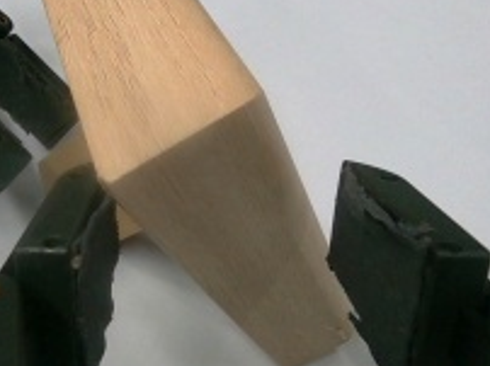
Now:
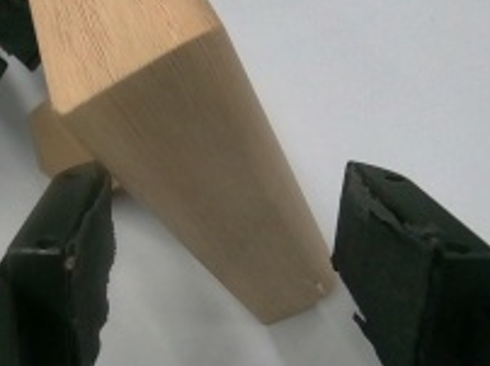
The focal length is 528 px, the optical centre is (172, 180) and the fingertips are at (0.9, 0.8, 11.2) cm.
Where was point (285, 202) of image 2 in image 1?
[313, 254]
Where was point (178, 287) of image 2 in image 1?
[195, 333]
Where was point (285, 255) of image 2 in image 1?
[310, 304]
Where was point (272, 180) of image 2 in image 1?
[304, 231]
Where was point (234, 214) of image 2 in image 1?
[266, 268]
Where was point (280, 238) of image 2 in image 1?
[307, 288]
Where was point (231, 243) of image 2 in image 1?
[257, 293]
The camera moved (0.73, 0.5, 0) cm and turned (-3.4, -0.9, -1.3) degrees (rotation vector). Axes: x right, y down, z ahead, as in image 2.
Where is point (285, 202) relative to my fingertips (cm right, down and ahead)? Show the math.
Same point in image 1: (313, 254)
Lens distortion: small
Without the rotation = (313, 254) rotated by (3.4, 0.9, 1.3) degrees = (320, 226)
Disparity in x = 320 − 285 = 35 px
Pixels from centre = 320 − 172 = 148 px
Depth = (focal length × move right − pixels from centre × move ahead) / disparity = (528 × 0.73 − 148 × 0) / 35 = (385.44 − 0) / 35 = 385.44 / 35 = 11.0 cm
Right of the camera = (x − centre x) × depth / focal length = (285 − 172) × 11.0 / 528 = 2.4 cm
Down from the camera = (y − centre y) × depth / focal length = (202 − 180) × 11.0 / 528 = 0.5 cm
Offset = (right, down, depth) − fingertips = (2.4, 0.5, 11.0) − (0.9, 0.8, 11.2) = (1.5, -0.3, -0.2) cm
Between the fingers? yes
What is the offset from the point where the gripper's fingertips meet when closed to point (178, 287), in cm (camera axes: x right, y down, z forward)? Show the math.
Same point in image 1: (195, 333)
Lens distortion: small
Without the rotation = (195, 333) rotated by (3.4, 0.9, 1.3) degrees = (200, 300)
Disparity in x = 200 − 178 = 22 px
Pixels from centre = 200 − 172 = 28 px
Depth = (focal length × move right − pixels from centre × move ahead) / disparity = (528 × 0.73 − 28 × 0) / 22 = (385.44 − 0) / 22 = 385.44 / 22 = 17.5 cm
Right of the camera = (x − centre x) × depth / focal length = (178 − 172) × 17.5 / 528 = 0.2 cm
Down from the camera = (y − centre y) × depth / focal length = (287 − 180) × 17.5 / 528 = 3.5 cm
Offset = (right, down, depth) − fingertips = (0.2, 3.5, 17.5) − (0.9, 0.8, 11.2) = (-0.7, 2.7, 6.3) cm
Between the fingers? no
